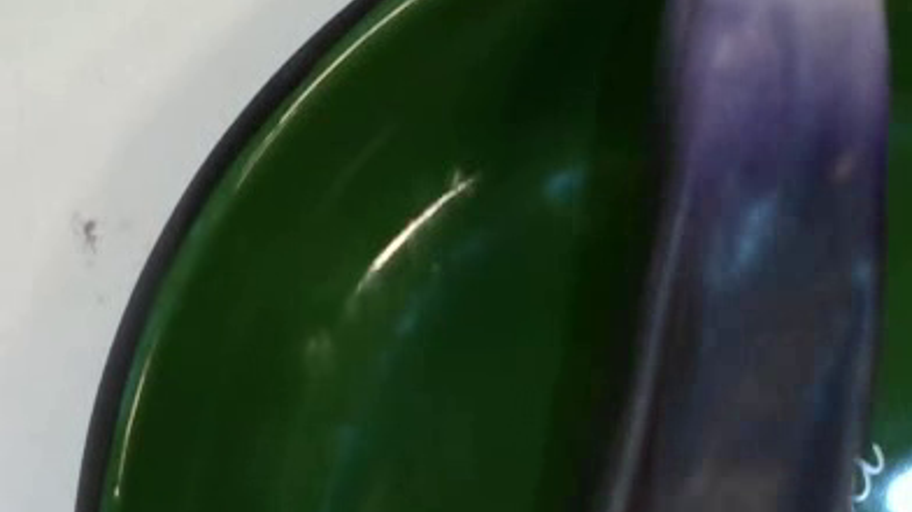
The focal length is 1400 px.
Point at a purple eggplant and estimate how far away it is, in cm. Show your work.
Position in the image: (741, 329)
Edges: (639, 342), (871, 380)
Size in pixels = sqrt((871 - 639)^2 + (380 - 342)^2) = 235 px
Actual size ≈ 2.9 cm
Distance from the camera = focal length * actual size / size in pixels = 1400 * 2.9 / 235 = 17.3 cm
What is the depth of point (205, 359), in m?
0.22
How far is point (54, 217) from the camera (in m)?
0.25
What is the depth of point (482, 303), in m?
0.23
